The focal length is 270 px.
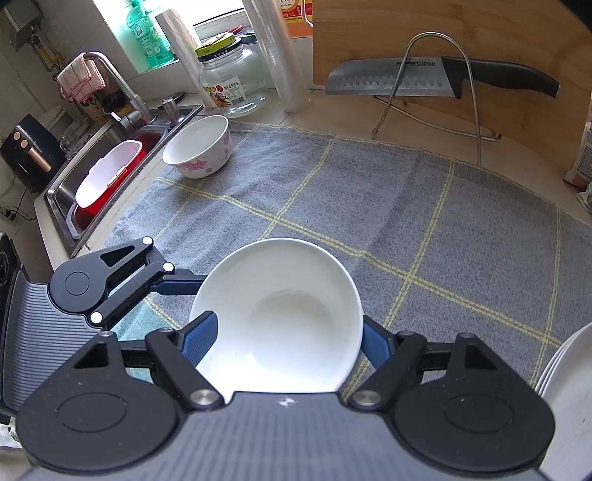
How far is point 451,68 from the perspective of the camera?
196 mm

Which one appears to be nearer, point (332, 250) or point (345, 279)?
point (345, 279)

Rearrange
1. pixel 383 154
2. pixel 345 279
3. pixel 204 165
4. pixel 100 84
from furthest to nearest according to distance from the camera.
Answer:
1. pixel 100 84
2. pixel 204 165
3. pixel 383 154
4. pixel 345 279

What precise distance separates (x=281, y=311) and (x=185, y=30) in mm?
531

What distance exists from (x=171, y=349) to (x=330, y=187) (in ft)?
0.856

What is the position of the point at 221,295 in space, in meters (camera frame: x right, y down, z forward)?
(-0.040, 0.025, 0.164)

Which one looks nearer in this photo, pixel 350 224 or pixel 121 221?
pixel 350 224

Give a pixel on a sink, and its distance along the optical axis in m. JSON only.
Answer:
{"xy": [104, 178], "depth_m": 0.589}

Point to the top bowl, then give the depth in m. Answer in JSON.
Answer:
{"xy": [281, 315], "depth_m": 0.162}

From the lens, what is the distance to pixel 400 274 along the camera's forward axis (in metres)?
0.227

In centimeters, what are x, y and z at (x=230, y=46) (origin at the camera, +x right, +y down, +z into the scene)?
(-9.1, -34.1, 35.0)

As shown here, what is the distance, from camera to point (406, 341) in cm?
8.7

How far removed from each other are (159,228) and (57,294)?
9.52 inches

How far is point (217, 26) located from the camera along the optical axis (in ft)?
1.651

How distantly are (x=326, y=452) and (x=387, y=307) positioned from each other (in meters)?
0.191

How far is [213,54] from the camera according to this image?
0.353 metres

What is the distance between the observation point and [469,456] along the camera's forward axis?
0.032m

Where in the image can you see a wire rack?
(437, 85)

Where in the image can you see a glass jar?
(233, 74)

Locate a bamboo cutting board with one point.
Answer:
(499,31)

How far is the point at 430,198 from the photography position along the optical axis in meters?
0.255

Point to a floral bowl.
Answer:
(200,148)

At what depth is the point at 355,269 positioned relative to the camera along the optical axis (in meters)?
0.242
